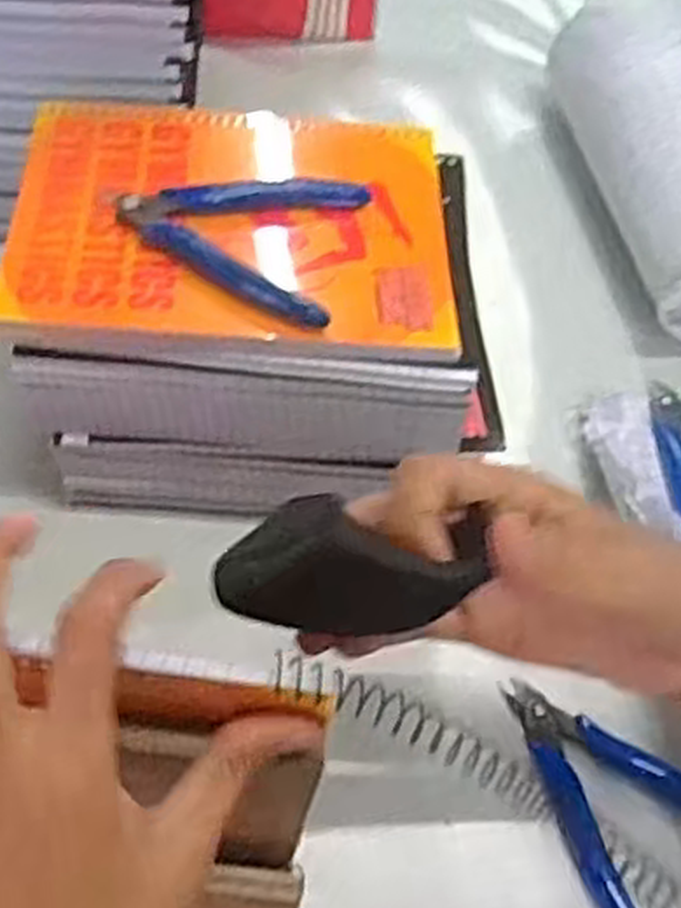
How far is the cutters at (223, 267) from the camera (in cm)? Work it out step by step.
Edges: (115, 209), (370, 193)
Actual size ≈ 11.7 cm
Size in pixels = √((370 − 115)² + (209 − 193)²) = 256 px
Focal length ≈ 1020 px
Depth = focal length × actual size / size in pixels = 1020 × 11.7 / 256 = 46.6 cm
